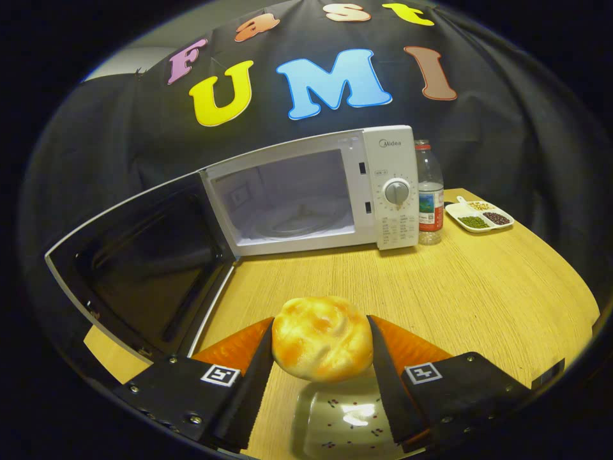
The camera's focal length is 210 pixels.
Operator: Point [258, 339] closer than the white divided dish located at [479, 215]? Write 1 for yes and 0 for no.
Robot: 1
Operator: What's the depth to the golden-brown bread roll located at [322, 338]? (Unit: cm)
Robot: 10.3
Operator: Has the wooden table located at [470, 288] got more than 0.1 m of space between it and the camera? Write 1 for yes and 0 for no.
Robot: 1
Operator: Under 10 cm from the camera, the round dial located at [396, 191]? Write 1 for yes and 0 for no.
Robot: 0
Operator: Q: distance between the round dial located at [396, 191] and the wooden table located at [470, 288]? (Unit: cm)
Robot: 20.3
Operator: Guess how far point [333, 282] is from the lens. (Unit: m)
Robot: 0.328
